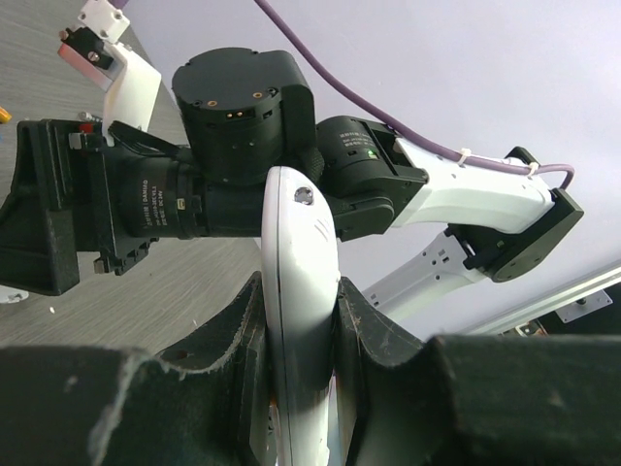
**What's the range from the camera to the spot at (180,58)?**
78.4 cm.

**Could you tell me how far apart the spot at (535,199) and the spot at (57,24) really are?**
62.6 cm.

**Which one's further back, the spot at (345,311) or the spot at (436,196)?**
The spot at (436,196).

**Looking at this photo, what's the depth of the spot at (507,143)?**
76.1 cm.

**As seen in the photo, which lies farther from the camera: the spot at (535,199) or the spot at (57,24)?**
The spot at (57,24).

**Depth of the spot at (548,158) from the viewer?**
76.0 cm.

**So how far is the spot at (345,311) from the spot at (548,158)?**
82.5 cm.

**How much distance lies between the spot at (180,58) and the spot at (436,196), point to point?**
70.2 cm.

